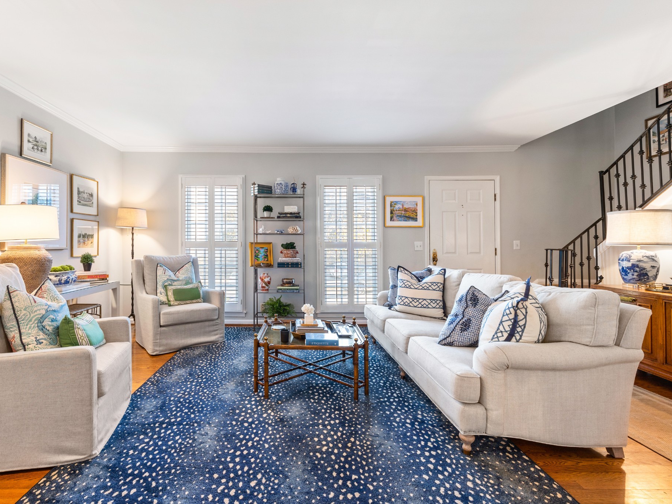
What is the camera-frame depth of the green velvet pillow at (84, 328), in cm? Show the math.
Opposite edges: (58, 333), (103, 333)
Physical span across the view ≈ 25.3 cm
Span in pixels = 103 − 58 = 45 px
Focal length ≈ 330 px
Depth = focal length × physical span / span in pixels = 330 × 25.3 / 45 = 185.5 cm
